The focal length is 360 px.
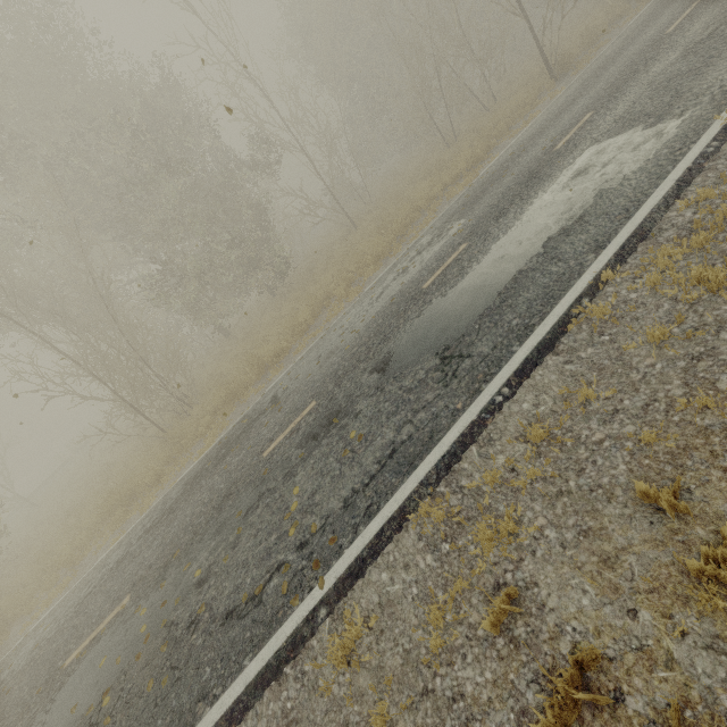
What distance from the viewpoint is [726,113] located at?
5523 millimetres

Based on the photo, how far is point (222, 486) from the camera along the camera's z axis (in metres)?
7.65

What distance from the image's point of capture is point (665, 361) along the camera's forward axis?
3.59 m

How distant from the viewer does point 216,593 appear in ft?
17.2

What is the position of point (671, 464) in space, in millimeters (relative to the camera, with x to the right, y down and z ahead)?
(2496, 813, 2941)

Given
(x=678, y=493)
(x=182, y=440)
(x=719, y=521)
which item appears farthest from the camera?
(x=182, y=440)

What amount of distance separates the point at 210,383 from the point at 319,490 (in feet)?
41.6

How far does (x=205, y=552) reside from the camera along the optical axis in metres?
6.19

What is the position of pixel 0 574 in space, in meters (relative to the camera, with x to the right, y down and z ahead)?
(-18.03, 10.47, 18.06)

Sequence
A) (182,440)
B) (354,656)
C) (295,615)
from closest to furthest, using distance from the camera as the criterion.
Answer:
1. (354,656)
2. (295,615)
3. (182,440)

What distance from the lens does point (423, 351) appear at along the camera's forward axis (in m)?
6.27

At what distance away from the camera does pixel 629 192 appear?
5.72 metres

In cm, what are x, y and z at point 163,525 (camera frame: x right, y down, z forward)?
(-458, 370, 831)

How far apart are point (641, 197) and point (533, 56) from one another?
86.5 feet

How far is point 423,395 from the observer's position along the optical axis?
5418 millimetres

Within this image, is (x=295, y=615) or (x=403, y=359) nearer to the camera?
(x=295, y=615)

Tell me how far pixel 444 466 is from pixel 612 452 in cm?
171

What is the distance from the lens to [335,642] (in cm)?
351

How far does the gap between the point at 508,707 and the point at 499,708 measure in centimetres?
7

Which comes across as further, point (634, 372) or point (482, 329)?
point (482, 329)

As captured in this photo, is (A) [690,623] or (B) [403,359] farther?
(B) [403,359]

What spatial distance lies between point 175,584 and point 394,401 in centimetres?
479
